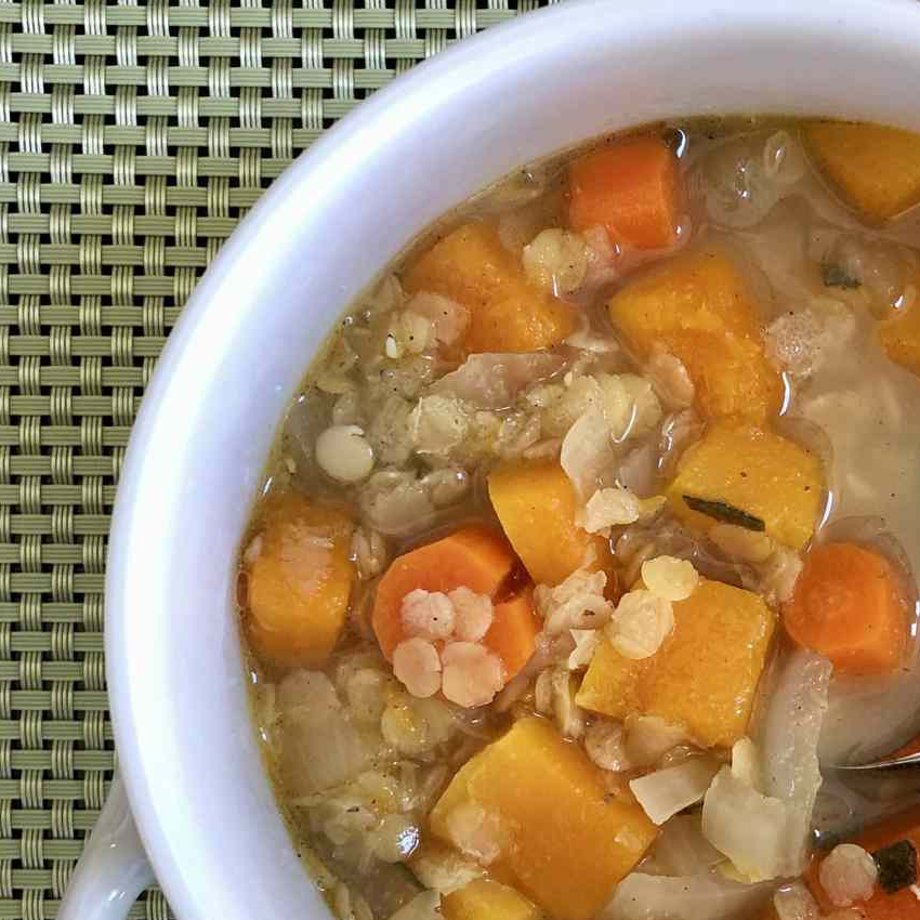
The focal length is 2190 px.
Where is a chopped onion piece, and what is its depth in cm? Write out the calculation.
Pixel: (680, 899)
Edges: (606, 903), (767, 895)
Apparent size = sqrt((767 - 606)**2 + (903 - 895)**2) = 161 px
Physical size ~ 1.8 cm
Distance from the camera = focal length * physical size / apparent size = 2190 * 1.8 / 161 = 24.5 cm
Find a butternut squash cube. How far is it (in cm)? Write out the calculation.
Pixel: (544, 820)
Edges: (460, 766), (626, 874)
Apparent size = sqrt((626 - 460)**2 + (874 - 766)**2) = 198 px
Physical size ~ 2.1 cm
Distance from the camera = focal length * physical size / apparent size = 2190 * 2.1 / 198 = 23.2 cm
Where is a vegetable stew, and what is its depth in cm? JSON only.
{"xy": [733, 606], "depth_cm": 23.5}
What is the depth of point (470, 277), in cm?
23.8
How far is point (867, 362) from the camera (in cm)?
24.1
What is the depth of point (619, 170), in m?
0.238
